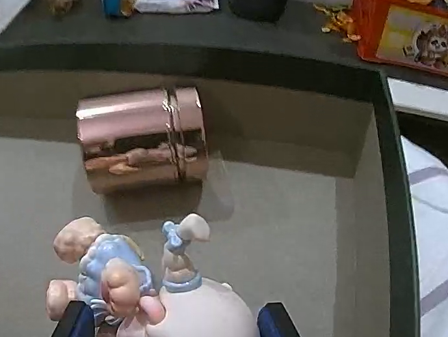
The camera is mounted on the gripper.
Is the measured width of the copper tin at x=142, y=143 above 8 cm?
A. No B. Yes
A

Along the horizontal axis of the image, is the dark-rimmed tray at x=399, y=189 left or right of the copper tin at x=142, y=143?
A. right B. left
A

